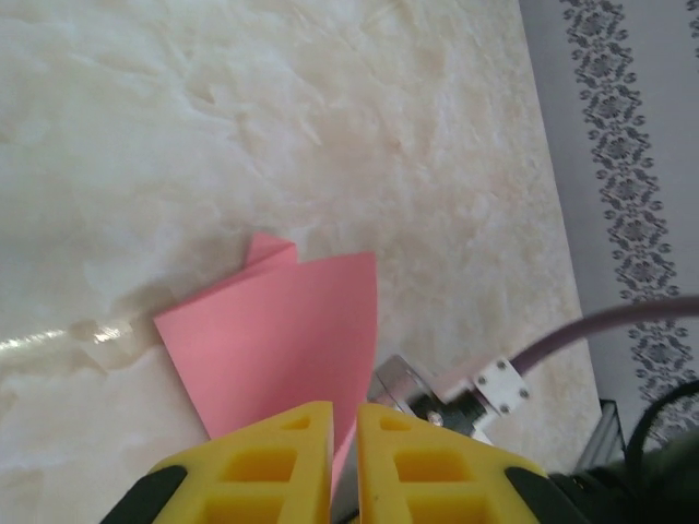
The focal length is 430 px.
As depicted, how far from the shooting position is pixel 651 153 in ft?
1.883

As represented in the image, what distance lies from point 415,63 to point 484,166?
0.414 feet

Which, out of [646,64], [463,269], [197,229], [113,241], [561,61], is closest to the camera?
[113,241]

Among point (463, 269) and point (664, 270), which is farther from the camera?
point (664, 270)

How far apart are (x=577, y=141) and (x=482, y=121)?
280 millimetres

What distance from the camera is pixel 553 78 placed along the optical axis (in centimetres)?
62.3

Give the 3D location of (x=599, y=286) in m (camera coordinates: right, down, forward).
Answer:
(0.386, 0.031, 0.642)

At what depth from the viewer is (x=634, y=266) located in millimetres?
612

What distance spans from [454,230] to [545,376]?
220mm

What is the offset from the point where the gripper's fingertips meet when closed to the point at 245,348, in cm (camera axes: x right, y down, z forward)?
(-4.0, 0.0, 8.1)

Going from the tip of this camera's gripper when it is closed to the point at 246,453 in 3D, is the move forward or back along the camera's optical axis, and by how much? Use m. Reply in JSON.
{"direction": "back", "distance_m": 0.024}

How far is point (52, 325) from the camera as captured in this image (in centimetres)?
14.2

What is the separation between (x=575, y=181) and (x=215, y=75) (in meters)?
0.592

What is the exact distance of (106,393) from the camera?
151 mm

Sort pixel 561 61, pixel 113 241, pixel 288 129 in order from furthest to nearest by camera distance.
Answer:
pixel 561 61
pixel 288 129
pixel 113 241

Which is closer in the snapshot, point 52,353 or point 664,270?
point 52,353

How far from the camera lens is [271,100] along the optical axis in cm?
22.8

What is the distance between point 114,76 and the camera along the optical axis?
0.169 metres

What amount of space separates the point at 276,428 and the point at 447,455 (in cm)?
3.0

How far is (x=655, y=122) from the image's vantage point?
56.4 centimetres

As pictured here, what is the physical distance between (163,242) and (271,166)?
0.073m

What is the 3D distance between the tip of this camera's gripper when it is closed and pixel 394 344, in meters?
0.186

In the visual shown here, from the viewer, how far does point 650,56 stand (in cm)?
55.4

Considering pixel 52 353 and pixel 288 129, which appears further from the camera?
pixel 288 129

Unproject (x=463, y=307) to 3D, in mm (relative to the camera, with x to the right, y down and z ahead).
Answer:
(99, 34, 350)

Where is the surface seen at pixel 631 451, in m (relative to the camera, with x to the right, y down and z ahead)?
(0.112, 0.072, 0.164)

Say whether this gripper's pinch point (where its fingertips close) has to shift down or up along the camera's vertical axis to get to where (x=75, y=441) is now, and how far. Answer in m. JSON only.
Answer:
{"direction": "down", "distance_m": 0.025}
